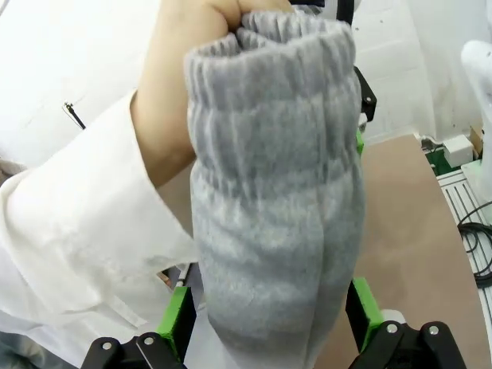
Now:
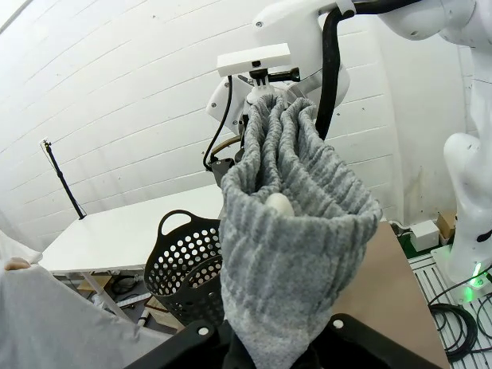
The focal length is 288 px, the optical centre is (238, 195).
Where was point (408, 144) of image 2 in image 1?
[433, 56]
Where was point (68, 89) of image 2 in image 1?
[79, 49]
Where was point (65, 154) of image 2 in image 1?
[89, 112]
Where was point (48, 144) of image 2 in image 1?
[70, 106]
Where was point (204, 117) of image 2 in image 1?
hidden
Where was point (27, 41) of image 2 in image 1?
[27, 17]
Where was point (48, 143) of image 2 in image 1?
[69, 104]
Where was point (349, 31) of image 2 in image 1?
out of view
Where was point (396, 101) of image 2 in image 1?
[414, 12]
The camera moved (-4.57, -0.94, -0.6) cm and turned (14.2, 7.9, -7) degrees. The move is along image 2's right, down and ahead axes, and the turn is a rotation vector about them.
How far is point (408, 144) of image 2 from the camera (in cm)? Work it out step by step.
In image 1: (433, 56)
Lens distortion: too large to triangulate
Estimated depth ~ 156.6 cm
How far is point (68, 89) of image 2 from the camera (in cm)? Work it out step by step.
In image 1: (79, 49)
Lens distortion: too large to triangulate
Estimated depth ~ 167.9 cm
